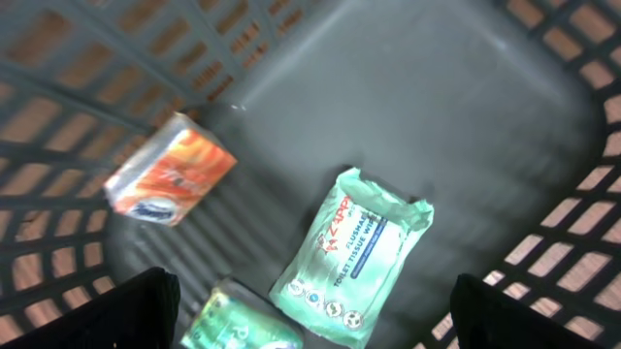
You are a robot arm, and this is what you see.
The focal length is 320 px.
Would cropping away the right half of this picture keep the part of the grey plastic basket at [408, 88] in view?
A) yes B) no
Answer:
B
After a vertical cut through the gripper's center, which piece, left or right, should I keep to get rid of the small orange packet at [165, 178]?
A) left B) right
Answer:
B
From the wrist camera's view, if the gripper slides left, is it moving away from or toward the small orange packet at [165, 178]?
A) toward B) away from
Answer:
A
